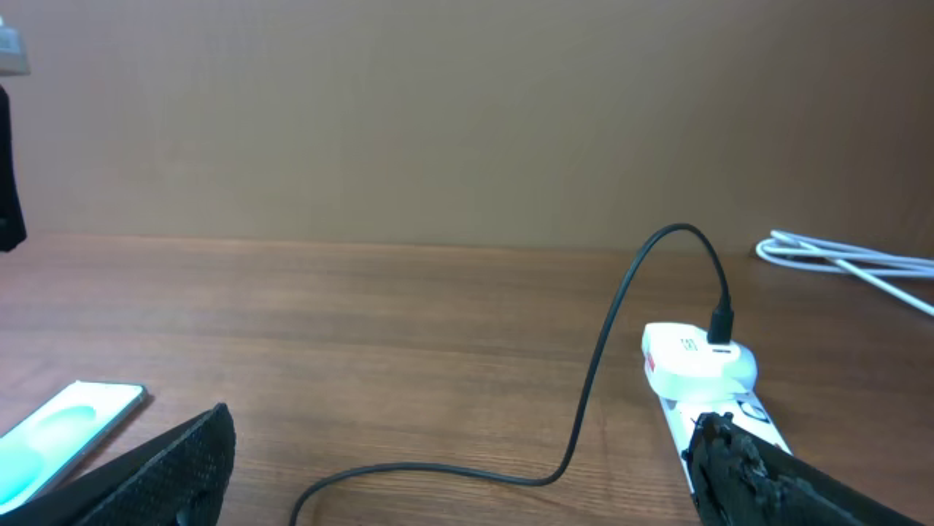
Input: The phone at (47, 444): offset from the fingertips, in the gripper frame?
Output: left: 29.3 cm, down: 18.3 cm and forward: 17.3 cm
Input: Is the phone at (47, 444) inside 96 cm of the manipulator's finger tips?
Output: yes
